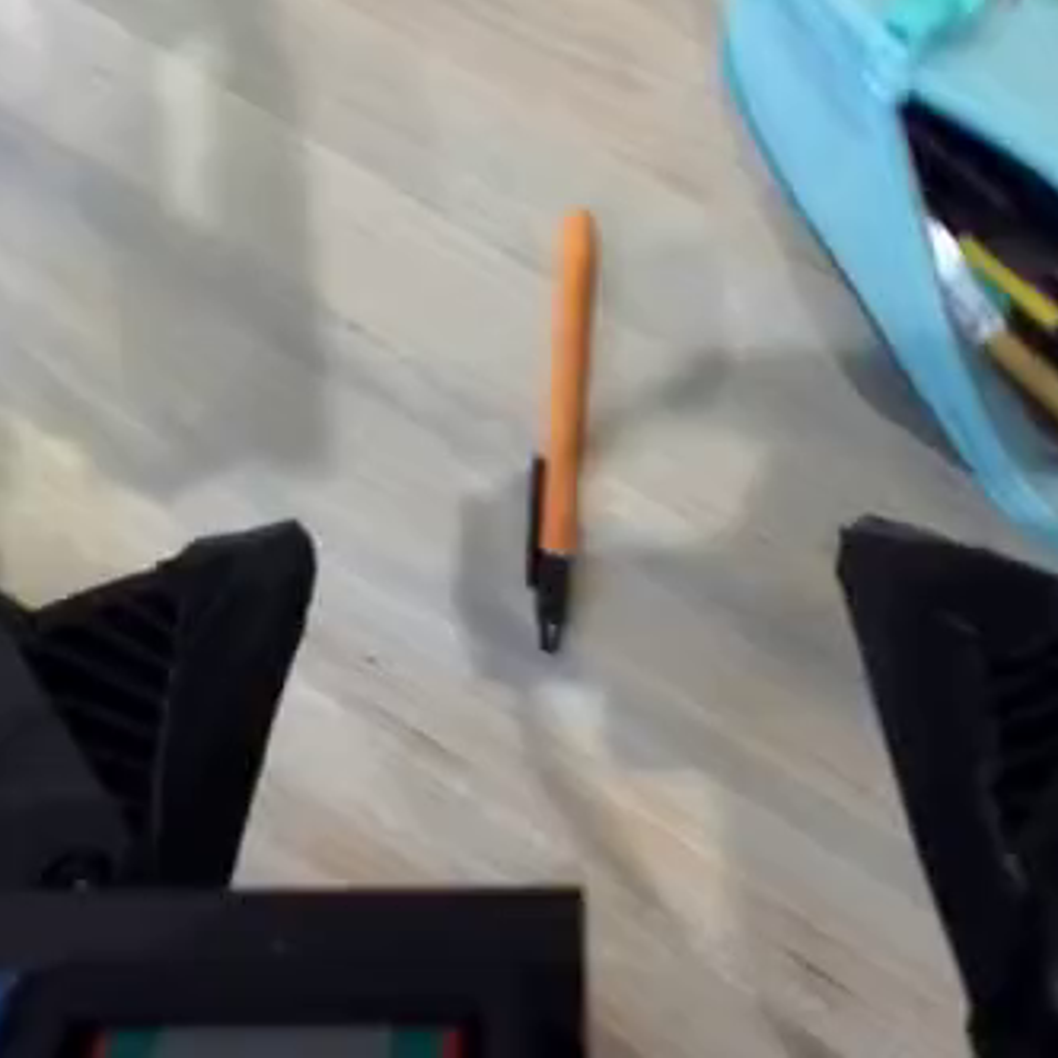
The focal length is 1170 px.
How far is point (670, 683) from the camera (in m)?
0.39
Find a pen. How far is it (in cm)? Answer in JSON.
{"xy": [556, 473], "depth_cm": 38.3}
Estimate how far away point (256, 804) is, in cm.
41.4
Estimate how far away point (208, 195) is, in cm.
40.3
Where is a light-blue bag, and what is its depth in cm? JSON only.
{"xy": [887, 11], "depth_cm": 27.2}
